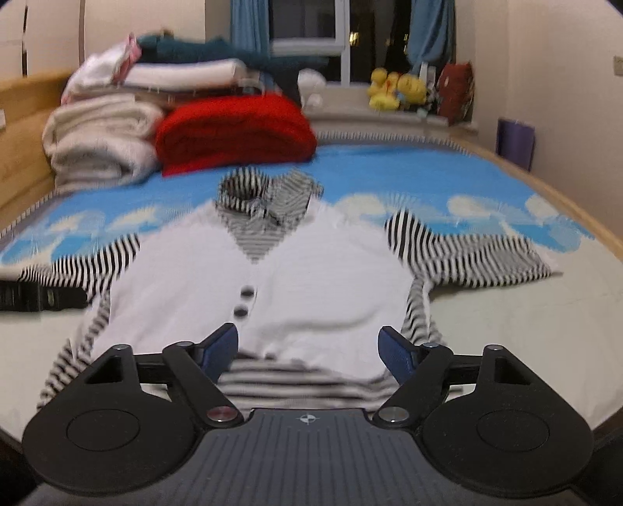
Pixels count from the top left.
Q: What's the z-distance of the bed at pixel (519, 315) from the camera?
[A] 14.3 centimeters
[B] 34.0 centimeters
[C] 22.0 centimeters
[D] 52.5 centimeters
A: B
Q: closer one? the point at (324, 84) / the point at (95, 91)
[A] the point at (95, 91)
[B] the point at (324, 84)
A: A
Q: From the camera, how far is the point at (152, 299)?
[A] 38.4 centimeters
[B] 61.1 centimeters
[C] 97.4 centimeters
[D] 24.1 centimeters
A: A
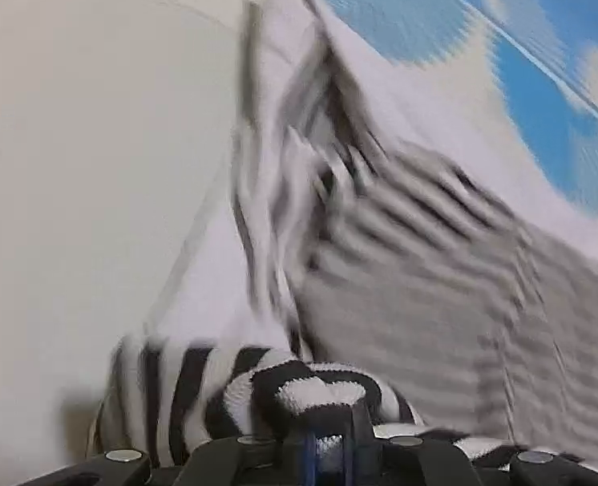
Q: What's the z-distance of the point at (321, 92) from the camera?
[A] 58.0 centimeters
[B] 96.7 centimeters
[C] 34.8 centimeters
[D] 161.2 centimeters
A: C
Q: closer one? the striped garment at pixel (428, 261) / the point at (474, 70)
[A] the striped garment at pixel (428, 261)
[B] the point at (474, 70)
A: A
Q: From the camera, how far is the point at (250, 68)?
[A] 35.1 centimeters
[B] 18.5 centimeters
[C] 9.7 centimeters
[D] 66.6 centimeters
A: A
